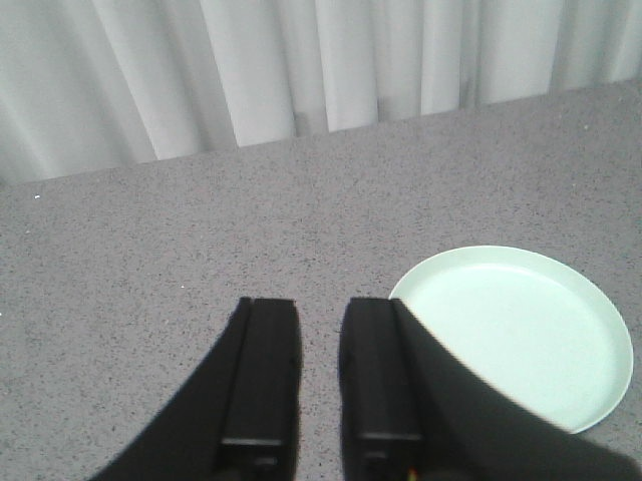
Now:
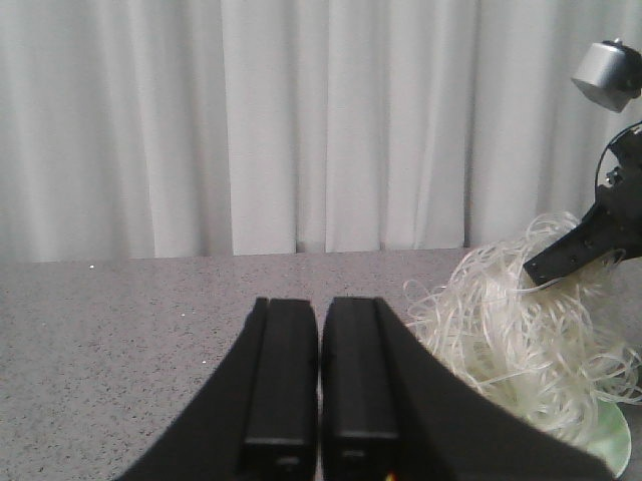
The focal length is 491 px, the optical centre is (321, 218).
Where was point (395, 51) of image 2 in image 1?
out of view
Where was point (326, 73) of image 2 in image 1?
out of view
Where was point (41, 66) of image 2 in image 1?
out of view
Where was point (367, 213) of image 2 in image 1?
[370, 85]
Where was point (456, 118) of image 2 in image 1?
out of view
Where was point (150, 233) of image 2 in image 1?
[146, 133]
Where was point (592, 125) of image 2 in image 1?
out of view
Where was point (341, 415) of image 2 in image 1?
on the gripper
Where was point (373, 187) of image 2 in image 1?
[375, 56]
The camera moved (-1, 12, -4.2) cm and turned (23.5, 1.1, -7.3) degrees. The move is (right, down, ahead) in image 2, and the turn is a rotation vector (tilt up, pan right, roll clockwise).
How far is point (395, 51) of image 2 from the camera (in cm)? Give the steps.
Match in image 1: out of view, so can't triangulate
Estimated depth ≈ 67.6 cm
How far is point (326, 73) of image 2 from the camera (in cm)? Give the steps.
Match in image 1: out of view, so can't triangulate
Estimated depth ≈ 68.7 cm
